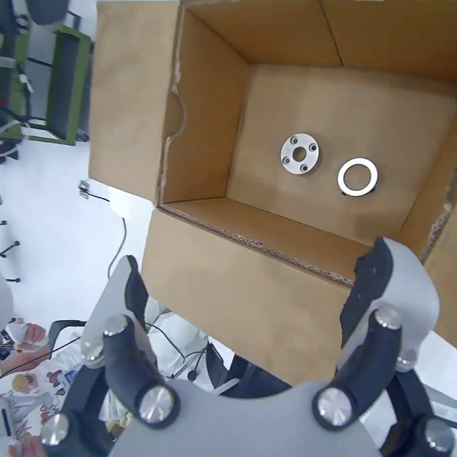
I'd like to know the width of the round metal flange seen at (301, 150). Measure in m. 0.057 meters.
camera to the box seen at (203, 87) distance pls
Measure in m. 0.311 meters.
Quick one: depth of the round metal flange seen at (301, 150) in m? 0.342 meters.
